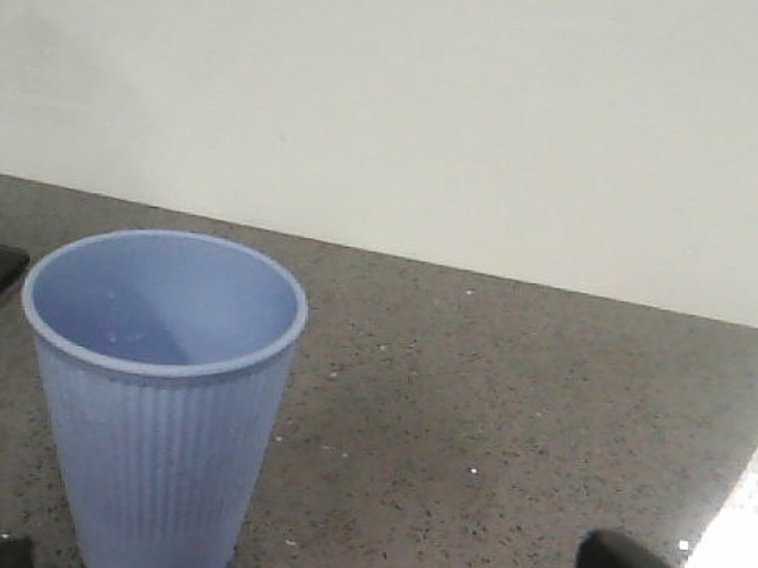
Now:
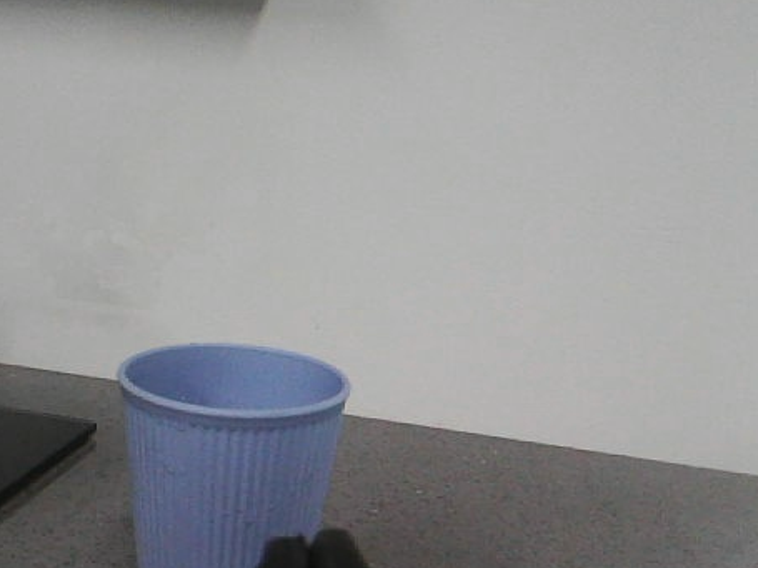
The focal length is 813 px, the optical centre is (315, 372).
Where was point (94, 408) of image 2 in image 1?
[28, 227]
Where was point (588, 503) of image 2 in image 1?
[560, 364]
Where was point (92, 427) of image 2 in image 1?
[24, 257]
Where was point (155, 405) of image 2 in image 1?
[65, 356]
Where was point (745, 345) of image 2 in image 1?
[757, 187]
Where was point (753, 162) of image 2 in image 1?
out of view
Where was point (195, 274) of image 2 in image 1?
[140, 64]
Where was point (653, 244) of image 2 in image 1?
[678, 62]
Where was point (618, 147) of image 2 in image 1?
out of view
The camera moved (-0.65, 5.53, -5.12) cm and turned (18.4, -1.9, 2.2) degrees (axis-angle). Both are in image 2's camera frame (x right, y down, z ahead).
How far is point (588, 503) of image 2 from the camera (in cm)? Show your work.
Match in image 1: (560, 364)
Lens distortion: small
Corrected for the turn = (560, 364) rotated by (-18.4, 1.9, -2.2) degrees = (607, 624)
Parallax in y = 624 - 503 = 121 px
Pixels from centre = 624 - 372 = 252 px
Depth = (focal length * move down - pixels from centre * move ahead) / parallax = (813 * 5.53 - 252 * (-5.12)) / 121 = (4495.89 - (-1290.24)) / 121 = 5786.13 / 121 = 47.8 cm
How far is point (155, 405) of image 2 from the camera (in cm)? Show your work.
Match in image 1: (65, 356)
Lens distortion: small
Corrected for the turn = (65, 356) rotated by (-18.4, 1.9, -2.2) degrees = (88, 633)
Parallax in y = 633 - 405 = 228 px
Pixels from centre = 633 - 372 = 261 px
Depth = (focal length * move down - pixels from centre * move ahead) / parallax = (813 * 5.53 - 261 * (-5.12)) / 228 = (4495.89 - (-1336.32)) / 228 = 5832.21 / 228 = 25.6 cm
